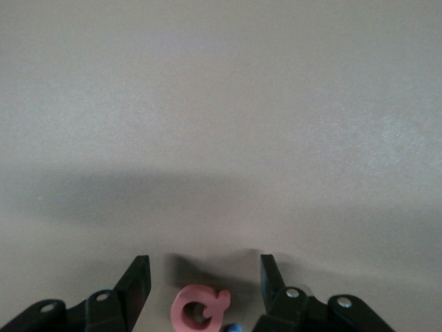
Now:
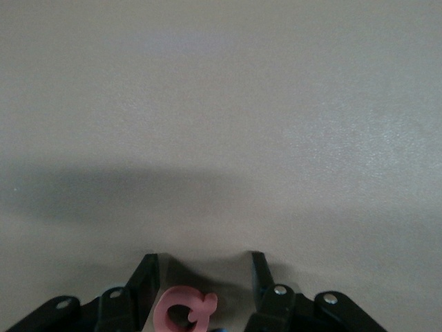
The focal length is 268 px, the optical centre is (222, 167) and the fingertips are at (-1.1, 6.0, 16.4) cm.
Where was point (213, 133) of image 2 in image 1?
[220, 140]
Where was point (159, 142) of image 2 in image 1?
[170, 149]
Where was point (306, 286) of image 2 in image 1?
[315, 282]
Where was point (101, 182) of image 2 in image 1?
[109, 187]
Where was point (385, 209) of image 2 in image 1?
[387, 206]
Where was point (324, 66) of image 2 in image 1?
[324, 71]
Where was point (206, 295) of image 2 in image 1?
[219, 292]
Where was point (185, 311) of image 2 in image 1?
[201, 308]
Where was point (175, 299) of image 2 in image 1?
[190, 297]
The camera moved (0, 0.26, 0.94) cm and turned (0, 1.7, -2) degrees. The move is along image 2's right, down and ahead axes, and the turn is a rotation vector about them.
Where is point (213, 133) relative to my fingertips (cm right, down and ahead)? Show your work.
Match in image 1: (220, 140)
Lens distortion: small
Corrected for the turn = (220, 140) rotated by (0, -1.7, 2) degrees = (213, 140)
Parallax in y = 140 - 133 = 7 px, too small to triangulate
Depth ≈ 15.7 cm
Right of the camera = (x - centre x) * depth / focal length = (213 - 222) * 15.7 / 268 = -0.5 cm
Down from the camera = (y - centre y) * depth / focal length = (133 - 167) * 15.7 / 268 = -2.0 cm
Offset = (right, down, depth) - fingertips = (-0.5, -2.0, 15.7) - (-1.1, 6.0, 16.4) = (0.6, -8.0, -0.7) cm
If I closed now, would that point be between the fingertips? no
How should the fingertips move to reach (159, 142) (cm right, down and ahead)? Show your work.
Match in image 1: (170, 149)
Lens distortion: small
Corrected for the turn = (170, 149) rotated by (0, -1.7, 2) degrees = (162, 147)
Parallax in y = 147 - 142 = 5 px, too small to triangulate
Depth ≈ 16.0 cm
Right of the camera = (x - centre x) * depth / focal length = (159 - 222) * 16.0 / 268 = -3.8 cm
Down from the camera = (y - centre y) * depth / focal length = (142 - 167) * 16.0 / 268 = -1.5 cm
Offset = (right, down, depth) - fingertips = (-3.8, -1.5, 16.0) - (-1.1, 6.0, 16.4) = (-2.7, -7.5, -0.4) cm
If I closed now, would that point be between the fingertips? no
